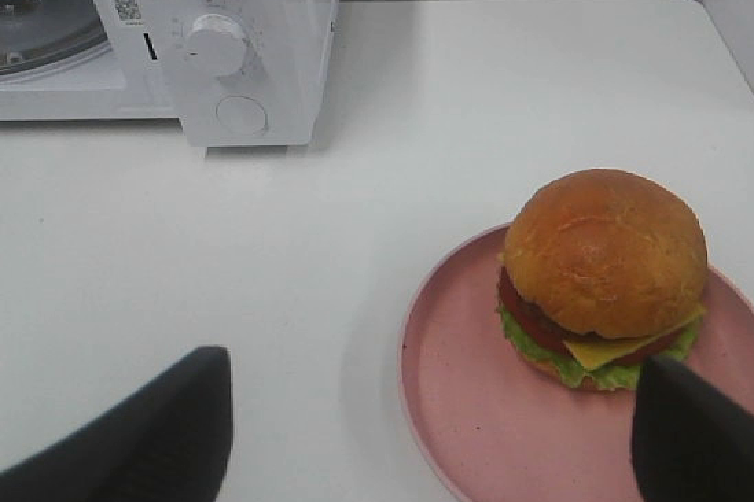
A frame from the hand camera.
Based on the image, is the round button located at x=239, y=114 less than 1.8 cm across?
no
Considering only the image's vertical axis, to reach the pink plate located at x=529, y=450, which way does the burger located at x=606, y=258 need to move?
down
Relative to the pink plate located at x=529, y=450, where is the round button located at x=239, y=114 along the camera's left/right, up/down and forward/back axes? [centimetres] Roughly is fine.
left: 19 cm, up: 19 cm, forward: 13 cm
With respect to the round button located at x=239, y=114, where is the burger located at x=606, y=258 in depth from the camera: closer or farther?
closer
